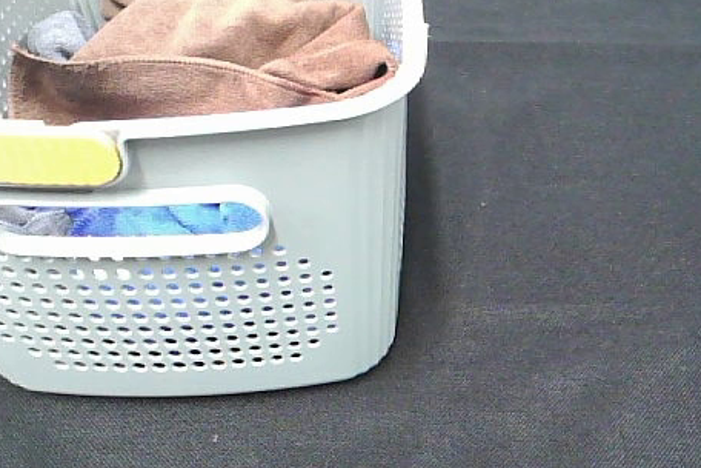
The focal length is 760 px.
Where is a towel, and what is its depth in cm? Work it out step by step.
Pixel: (183, 53)
Endpoints: (13, 64), (371, 38)
Apparent size = √((371 - 13)² + (64 - 38)²) = 359 px
Actual size ≈ 20.5 cm
Depth = focal length × actual size / apparent size = 760 × 20.5 / 359 = 43.4 cm
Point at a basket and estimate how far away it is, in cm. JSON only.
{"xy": [279, 305], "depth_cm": 37.2}
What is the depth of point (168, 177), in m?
0.300
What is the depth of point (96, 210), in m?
0.324
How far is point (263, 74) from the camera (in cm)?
42.9
